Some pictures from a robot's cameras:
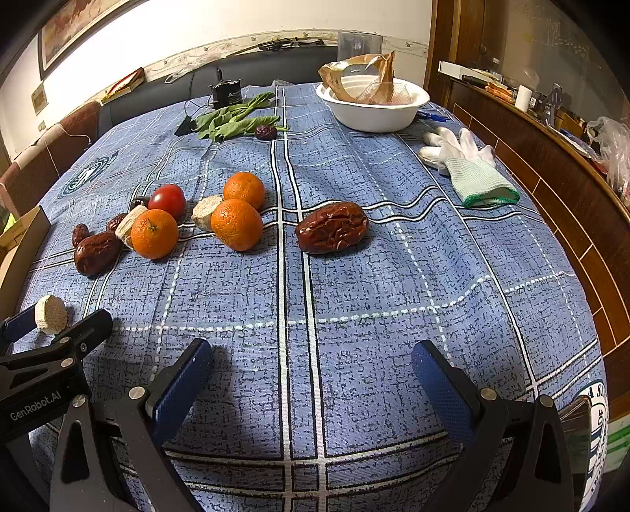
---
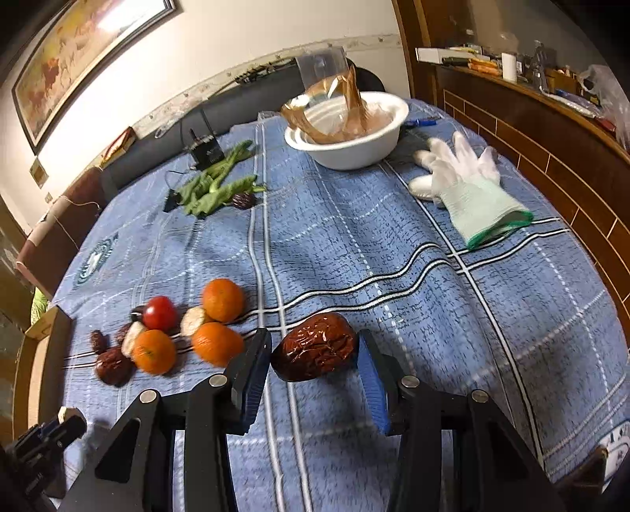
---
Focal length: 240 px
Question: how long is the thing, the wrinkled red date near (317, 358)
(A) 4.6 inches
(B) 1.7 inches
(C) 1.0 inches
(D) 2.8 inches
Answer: (B)

